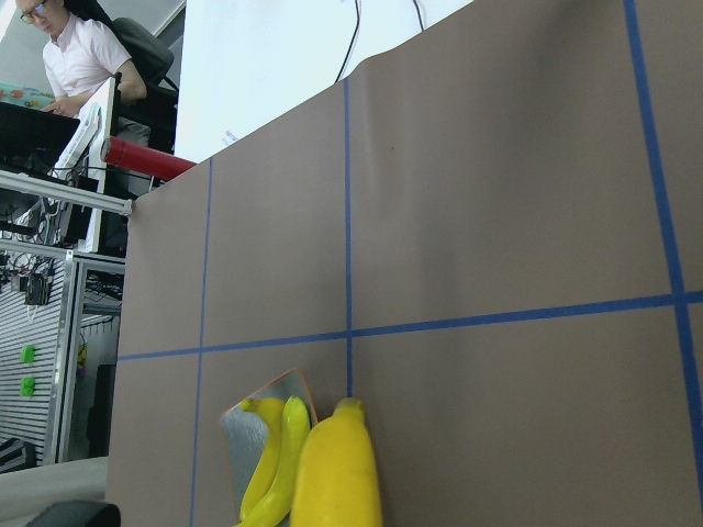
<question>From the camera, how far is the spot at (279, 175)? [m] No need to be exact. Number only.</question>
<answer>0.89</answer>
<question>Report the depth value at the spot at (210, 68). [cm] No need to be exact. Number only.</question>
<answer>138</answer>
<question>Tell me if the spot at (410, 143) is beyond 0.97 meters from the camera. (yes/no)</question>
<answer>no</answer>
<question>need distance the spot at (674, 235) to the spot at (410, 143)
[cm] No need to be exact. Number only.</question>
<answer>34</answer>
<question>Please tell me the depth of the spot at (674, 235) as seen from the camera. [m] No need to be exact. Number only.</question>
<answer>0.45</answer>
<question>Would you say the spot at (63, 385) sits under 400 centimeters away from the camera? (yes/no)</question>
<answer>yes</answer>
